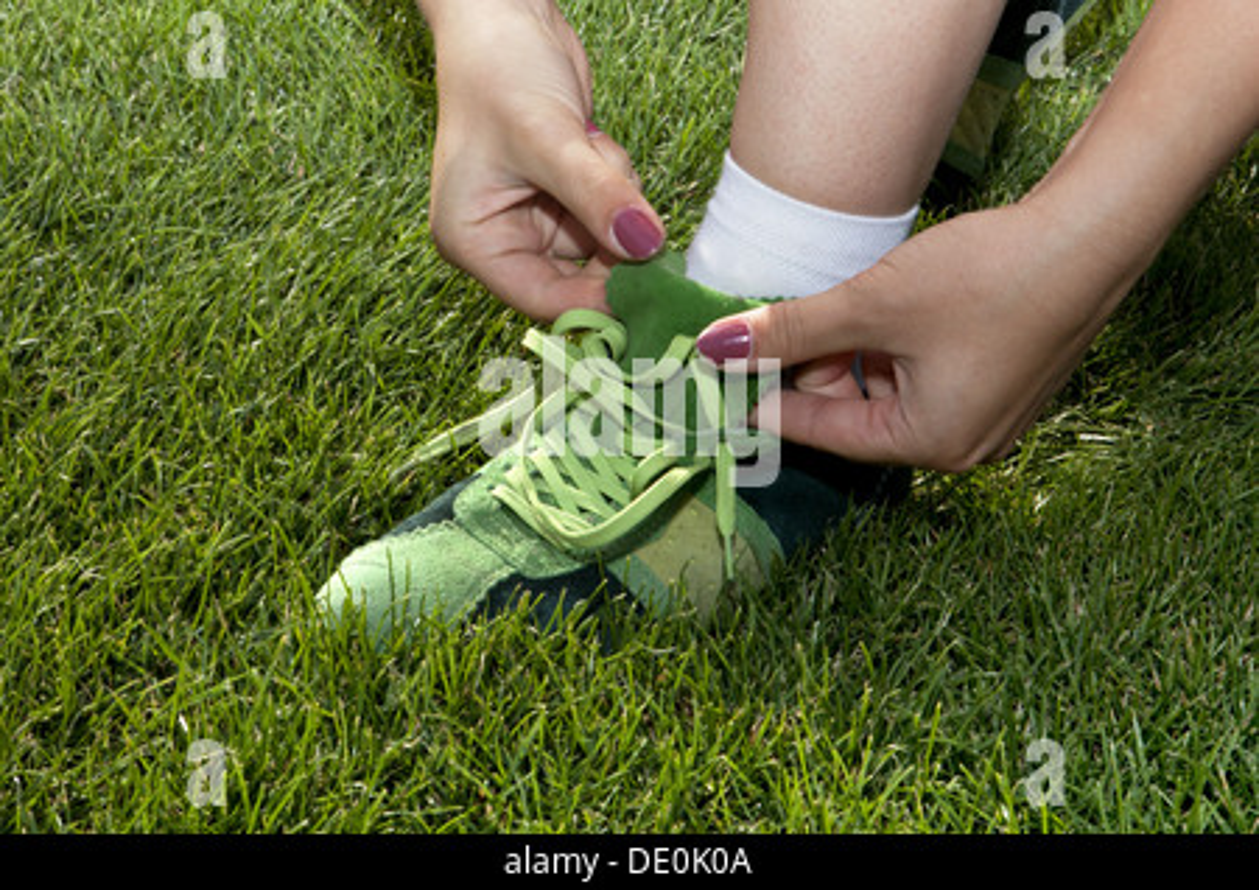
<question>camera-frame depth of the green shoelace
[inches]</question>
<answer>~33.3 inches</answer>
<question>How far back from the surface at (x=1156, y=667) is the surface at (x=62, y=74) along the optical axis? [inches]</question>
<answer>~10.3 inches</answer>
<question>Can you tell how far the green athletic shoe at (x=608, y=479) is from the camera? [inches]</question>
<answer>~33.0 inches</answer>
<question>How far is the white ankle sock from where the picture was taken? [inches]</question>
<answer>~31.9 inches</answer>
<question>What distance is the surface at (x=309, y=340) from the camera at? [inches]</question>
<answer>~36.3 inches</answer>
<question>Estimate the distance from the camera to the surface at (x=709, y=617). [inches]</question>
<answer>~32.5 inches</answer>
